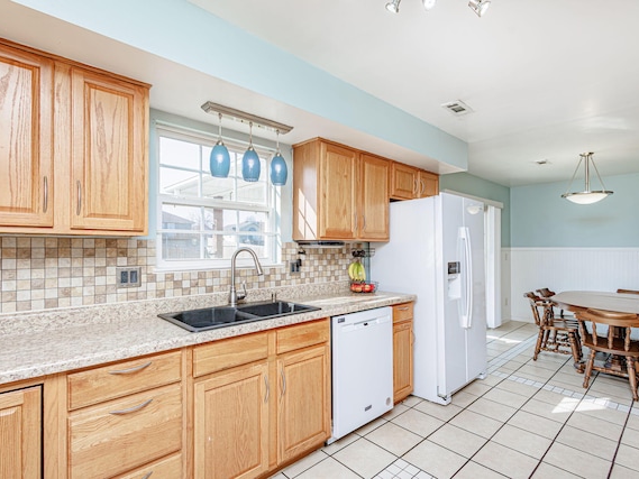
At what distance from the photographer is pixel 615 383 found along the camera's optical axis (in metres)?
3.16

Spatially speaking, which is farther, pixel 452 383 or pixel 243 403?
pixel 452 383

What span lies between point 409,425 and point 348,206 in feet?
5.64

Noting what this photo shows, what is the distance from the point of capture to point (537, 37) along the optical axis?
5.95ft

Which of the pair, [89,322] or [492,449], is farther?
[492,449]

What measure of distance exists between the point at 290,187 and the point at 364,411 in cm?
178

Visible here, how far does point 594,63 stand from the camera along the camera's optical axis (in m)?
2.04

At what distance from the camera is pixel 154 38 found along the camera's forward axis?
1.49 m

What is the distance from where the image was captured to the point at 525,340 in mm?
4674

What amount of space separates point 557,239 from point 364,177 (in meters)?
4.48

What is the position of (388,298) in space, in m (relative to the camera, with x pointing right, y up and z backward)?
(0.54, -0.47, -2.64)

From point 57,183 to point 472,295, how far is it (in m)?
3.05

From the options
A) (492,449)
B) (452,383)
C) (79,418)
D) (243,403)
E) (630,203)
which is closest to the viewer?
(79,418)

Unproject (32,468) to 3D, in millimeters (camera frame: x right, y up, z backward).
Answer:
(-1025, -818, -1246)

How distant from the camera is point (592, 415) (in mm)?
2571

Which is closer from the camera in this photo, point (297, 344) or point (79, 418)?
point (79, 418)

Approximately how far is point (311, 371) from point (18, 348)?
4.67ft

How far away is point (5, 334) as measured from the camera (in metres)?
1.63

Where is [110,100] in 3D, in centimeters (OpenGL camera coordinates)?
(-100, 67, -166)

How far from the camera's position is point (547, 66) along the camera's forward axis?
6.89 feet

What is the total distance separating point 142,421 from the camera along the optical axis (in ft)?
4.85

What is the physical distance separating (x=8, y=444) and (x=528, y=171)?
5.70 m

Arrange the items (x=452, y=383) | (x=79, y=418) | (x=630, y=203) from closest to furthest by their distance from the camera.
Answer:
1. (x=79, y=418)
2. (x=452, y=383)
3. (x=630, y=203)
